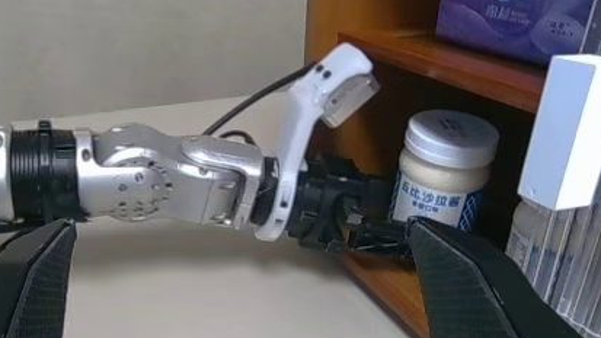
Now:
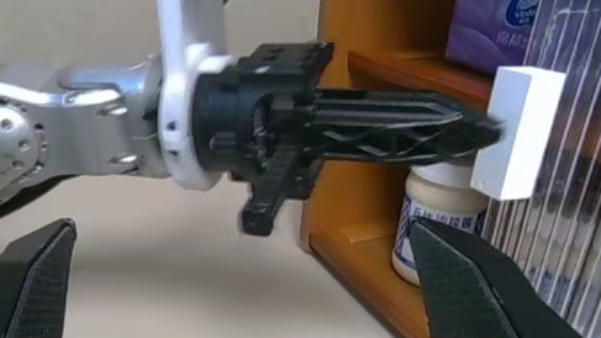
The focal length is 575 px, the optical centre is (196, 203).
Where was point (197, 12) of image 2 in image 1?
moved
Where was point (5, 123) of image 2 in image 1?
moved
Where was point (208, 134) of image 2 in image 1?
moved
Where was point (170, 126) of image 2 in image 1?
moved
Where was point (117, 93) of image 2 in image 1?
moved
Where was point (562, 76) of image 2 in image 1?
moved
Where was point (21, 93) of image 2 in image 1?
moved
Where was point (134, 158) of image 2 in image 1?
moved
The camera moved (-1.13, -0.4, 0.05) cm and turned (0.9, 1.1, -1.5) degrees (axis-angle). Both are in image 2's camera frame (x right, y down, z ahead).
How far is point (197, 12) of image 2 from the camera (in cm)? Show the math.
Same point in image 1: it moved, so can't triangulate
Depth ≈ 23.0 cm
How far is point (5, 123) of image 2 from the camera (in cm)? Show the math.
Same point in image 1: it moved, so can't triangulate
Depth ≈ 26.3 cm
